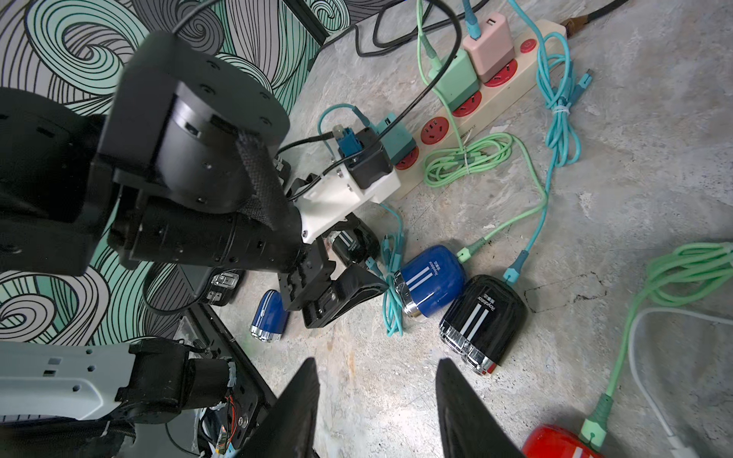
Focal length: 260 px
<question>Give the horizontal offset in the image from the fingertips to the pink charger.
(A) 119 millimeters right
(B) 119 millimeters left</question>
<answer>(A)</answer>
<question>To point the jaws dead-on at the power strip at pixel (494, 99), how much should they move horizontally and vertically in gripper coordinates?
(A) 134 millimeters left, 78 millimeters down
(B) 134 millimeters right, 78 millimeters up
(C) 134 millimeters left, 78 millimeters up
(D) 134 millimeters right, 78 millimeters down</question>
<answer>(B)</answer>
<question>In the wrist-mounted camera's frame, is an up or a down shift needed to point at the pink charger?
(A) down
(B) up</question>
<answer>(B)</answer>
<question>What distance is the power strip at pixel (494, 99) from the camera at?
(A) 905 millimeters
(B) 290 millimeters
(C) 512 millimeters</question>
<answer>(B)</answer>
